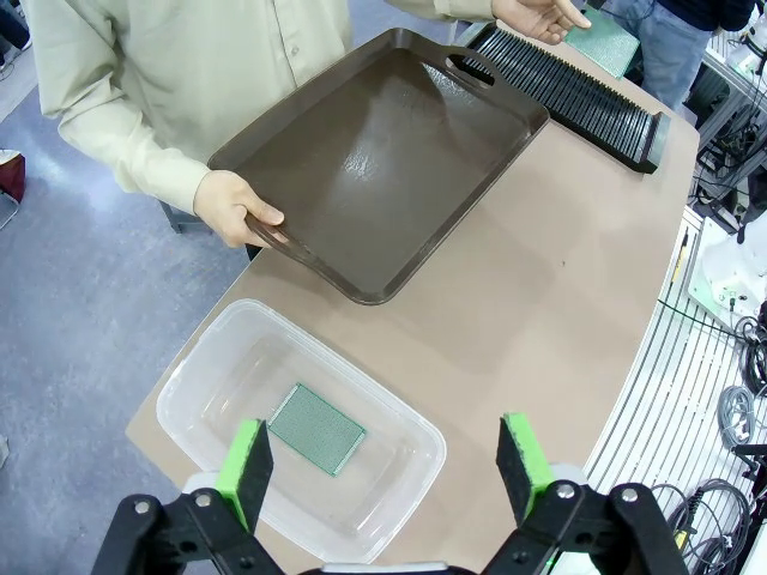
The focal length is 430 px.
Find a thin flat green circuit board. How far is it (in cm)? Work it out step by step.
Pixel: (318, 430)
Opposite edges: (282, 404), (350, 455)
Apparent span = √((350 - 282)² + (455 - 404)²) = 85 px
Actual span ≈ 11.7 cm
Distance = focal length · actual span / apparent span = 430 · 11.7 / 85 = 59.2 cm
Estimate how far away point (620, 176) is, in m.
0.730
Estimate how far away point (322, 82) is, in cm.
56.6
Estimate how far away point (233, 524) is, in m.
0.084
